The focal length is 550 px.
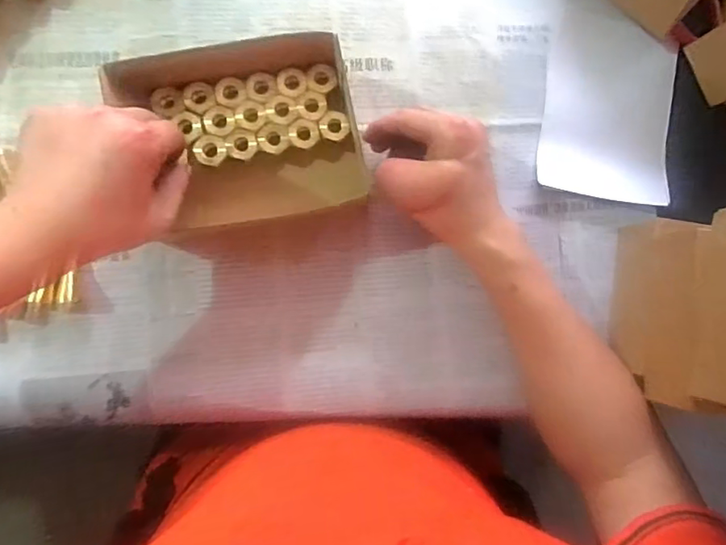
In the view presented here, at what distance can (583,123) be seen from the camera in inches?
17.31

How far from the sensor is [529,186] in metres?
0.44

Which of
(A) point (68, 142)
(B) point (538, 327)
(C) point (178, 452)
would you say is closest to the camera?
(A) point (68, 142)

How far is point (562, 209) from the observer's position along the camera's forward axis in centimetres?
43.8

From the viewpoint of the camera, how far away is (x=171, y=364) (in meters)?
0.43

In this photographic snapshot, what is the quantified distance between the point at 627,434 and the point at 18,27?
0.53 meters

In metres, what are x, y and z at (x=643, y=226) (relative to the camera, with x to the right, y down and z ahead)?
(0.212, -0.035, 0.393)

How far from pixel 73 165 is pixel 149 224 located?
0.05 meters

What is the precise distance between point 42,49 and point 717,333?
0.50m

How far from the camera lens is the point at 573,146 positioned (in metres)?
0.44

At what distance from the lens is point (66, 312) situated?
1.410 ft

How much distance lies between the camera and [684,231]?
340mm

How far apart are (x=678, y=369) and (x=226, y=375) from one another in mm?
319

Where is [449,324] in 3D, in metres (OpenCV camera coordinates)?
(0.068, 0.040, 0.423)

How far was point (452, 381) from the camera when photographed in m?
0.42

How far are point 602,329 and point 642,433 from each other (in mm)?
95

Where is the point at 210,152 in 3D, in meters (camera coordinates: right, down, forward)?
(-0.106, -0.086, 0.419)

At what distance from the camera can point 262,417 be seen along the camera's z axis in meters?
0.42

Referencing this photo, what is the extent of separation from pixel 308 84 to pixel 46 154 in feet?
0.59

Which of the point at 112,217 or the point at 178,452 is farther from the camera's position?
the point at 178,452

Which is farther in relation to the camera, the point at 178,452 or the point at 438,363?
the point at 178,452

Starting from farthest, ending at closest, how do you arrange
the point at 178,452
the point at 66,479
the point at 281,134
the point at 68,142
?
the point at 66,479, the point at 178,452, the point at 281,134, the point at 68,142
